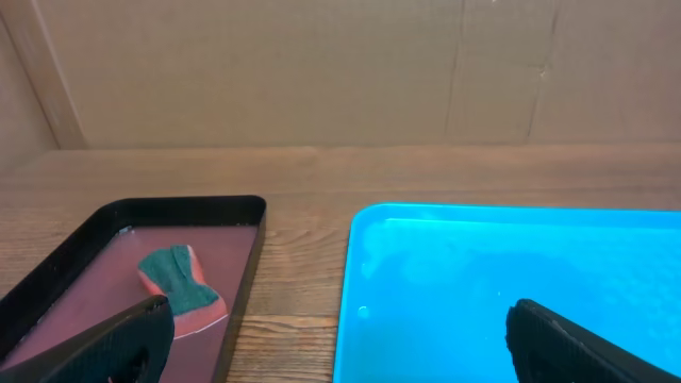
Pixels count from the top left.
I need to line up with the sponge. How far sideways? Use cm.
15.4 centimetres to the left

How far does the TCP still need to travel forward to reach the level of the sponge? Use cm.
about 17.3 centimetres

